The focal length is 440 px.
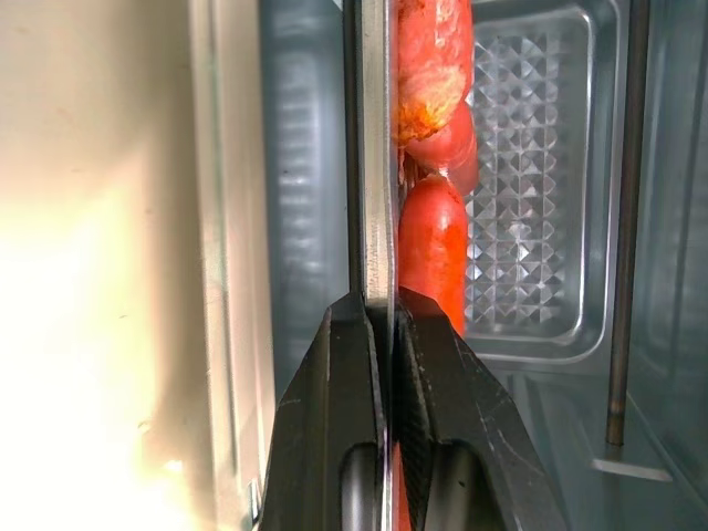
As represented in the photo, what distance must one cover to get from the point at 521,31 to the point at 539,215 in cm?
11.3

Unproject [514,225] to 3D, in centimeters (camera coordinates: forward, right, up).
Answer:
(27.7, 10.6, 2.5)

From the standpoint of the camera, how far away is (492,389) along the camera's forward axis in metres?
0.06

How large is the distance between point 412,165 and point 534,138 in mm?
199

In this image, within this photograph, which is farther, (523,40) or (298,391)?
(523,40)

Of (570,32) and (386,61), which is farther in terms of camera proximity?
(570,32)

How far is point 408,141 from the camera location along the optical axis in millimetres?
97

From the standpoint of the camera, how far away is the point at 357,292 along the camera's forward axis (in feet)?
0.28

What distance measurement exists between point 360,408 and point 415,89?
2.57 inches

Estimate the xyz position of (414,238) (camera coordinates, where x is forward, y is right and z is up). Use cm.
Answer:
(9.7, 1.5, 0.6)

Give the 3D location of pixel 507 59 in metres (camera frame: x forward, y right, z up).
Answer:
(0.268, 0.098, 0.127)

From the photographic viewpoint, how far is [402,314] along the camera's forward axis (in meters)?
0.08

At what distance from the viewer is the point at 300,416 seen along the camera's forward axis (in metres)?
0.06

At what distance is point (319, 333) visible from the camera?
7.6 cm

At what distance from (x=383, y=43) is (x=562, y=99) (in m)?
0.23

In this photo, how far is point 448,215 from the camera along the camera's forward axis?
0.325 ft

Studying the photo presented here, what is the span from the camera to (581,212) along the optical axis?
27.1cm

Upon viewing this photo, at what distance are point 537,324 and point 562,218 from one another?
0.229 ft

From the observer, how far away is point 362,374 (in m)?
0.06

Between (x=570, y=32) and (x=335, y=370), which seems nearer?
(x=335, y=370)

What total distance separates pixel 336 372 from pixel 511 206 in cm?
24.2
